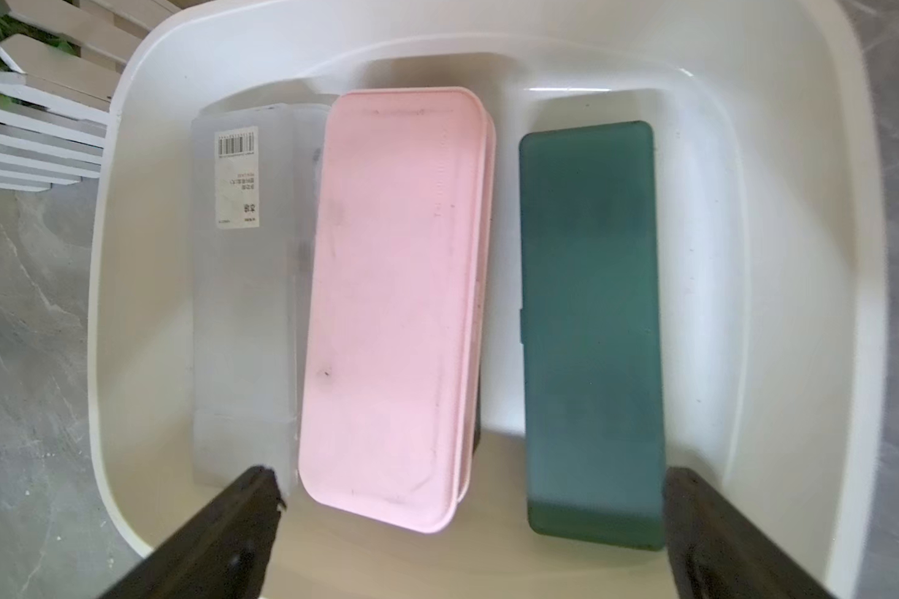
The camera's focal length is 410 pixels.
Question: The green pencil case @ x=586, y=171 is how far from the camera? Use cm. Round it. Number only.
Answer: 22

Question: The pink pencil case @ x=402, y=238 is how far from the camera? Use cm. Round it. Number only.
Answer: 21

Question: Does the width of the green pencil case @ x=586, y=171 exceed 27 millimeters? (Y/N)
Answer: Y

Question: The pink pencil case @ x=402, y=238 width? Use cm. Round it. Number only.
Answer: 9

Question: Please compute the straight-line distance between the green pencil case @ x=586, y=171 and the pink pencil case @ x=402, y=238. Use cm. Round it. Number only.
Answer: 10

